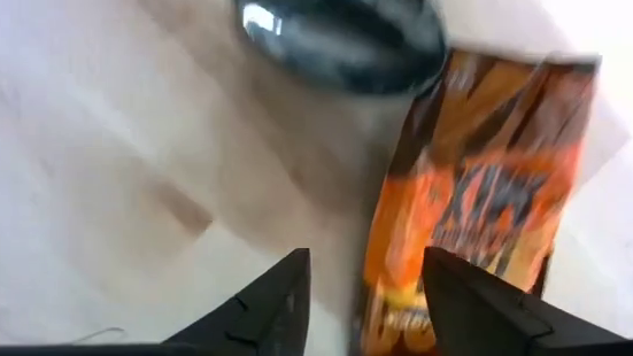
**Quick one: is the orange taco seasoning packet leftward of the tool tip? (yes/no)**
No

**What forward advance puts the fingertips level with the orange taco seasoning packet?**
1.6 cm

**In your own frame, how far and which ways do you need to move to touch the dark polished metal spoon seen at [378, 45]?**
0.1 cm right / 6.1 cm up / 2.1 cm forward

